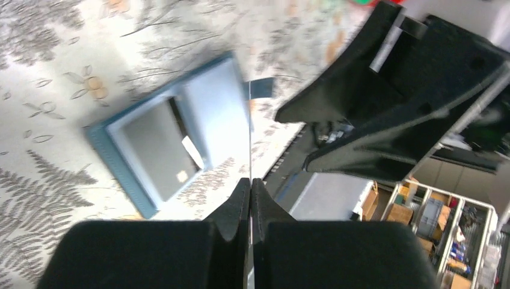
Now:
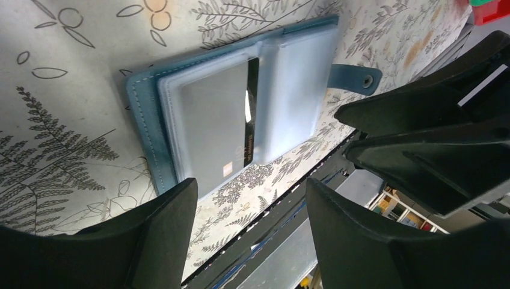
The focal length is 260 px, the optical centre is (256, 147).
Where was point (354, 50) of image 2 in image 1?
[264, 67]
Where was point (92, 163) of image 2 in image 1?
[81, 188]
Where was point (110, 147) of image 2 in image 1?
[90, 175]
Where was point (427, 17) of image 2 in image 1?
[329, 24]
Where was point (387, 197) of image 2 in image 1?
[405, 183]
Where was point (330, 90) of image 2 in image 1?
[255, 101]
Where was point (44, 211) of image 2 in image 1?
[57, 224]
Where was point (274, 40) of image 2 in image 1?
[183, 82]
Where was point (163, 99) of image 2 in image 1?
[114, 137]
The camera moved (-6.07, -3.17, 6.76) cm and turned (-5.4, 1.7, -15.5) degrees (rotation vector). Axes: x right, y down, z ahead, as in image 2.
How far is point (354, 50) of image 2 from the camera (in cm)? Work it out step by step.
Same point in image 1: (264, 67)
Lens distortion: small
With the camera's turn undone = (264, 67) rotated by (5.4, -1.7, 15.5) degrees = (282, 44)
Shift in x = 282 - 354 = -72 px
Pixels from centre = 282 - 256 = 26 px
Depth = (focal length * move right - pixels from centre * move ahead) / shift = (260 * (-6.07) - 26 * 6.76) / (-72) = (-1578.2 - 175.76) / (-72) = -1753.96 / (-72) = 24.4 cm
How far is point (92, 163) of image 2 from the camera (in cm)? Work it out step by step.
Same point in image 1: (81, 188)
Lens distortion: small
With the camera's turn undone = (81, 188) rotated by (5.4, -1.7, 15.5) degrees = (69, 114)
Shift in y = 114 - 163 = -49 px
Pixels from centre = 114 - 147 = -33 px
Depth = (focal length * move down - pixels from centre * move ahead) / shift = (260 * (-3.17) - (-33) * 6.76) / (-49) = (-824.2 - (-223.08)) / (-49) = -601.12 / (-49) = 12.3 cm
